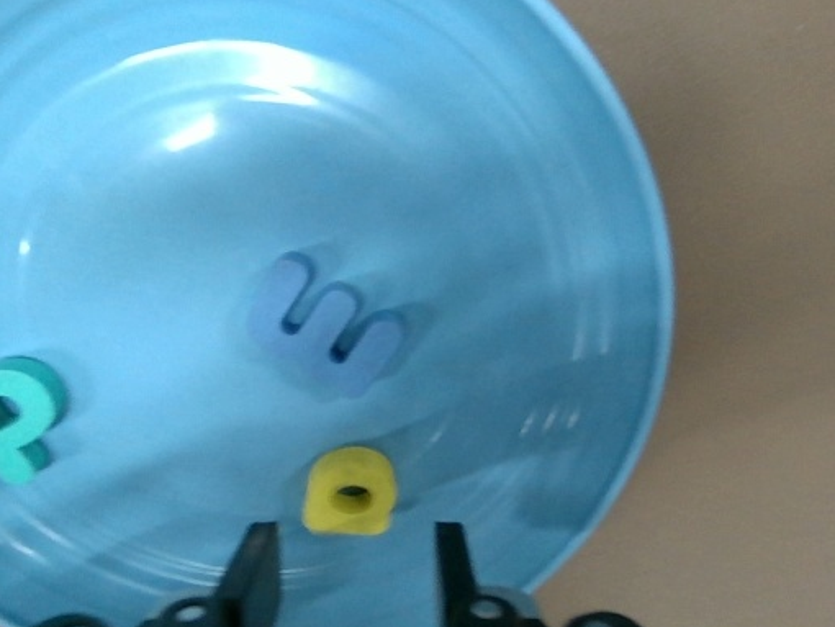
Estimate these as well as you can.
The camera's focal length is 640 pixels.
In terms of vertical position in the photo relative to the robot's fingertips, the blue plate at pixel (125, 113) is further up.
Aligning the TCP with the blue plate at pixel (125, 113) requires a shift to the left.
